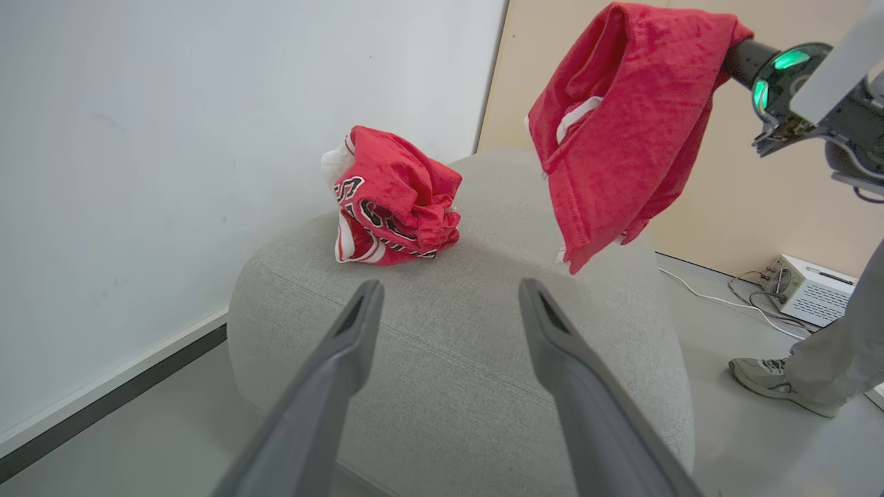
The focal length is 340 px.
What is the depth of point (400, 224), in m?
0.376
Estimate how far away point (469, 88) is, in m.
1.322
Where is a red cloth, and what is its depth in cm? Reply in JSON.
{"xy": [397, 187], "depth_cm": 35.0}
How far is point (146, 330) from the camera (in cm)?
52.6
